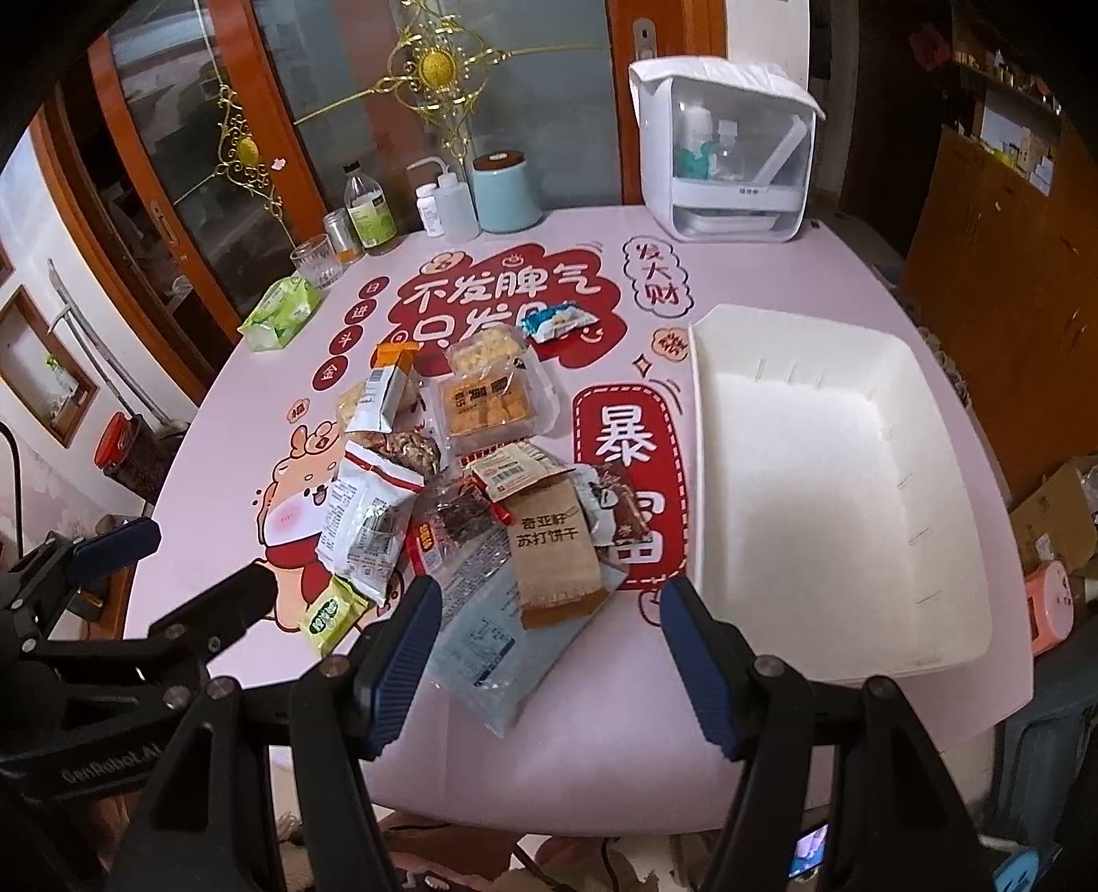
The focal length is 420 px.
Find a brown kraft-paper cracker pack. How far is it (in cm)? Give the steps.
Position in the image: (553, 556)
Edge pixels: (511, 562), (590, 540)
Apparent span = √((590 - 511)² + (562 - 540)²) = 82 px
Actual span ≈ 5.9 cm
Depth = focal length × actual span / apparent span = 420 × 5.9 / 82 = 30.2 cm
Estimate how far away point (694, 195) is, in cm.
46.3
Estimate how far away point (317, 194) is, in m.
0.599
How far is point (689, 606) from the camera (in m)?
0.103
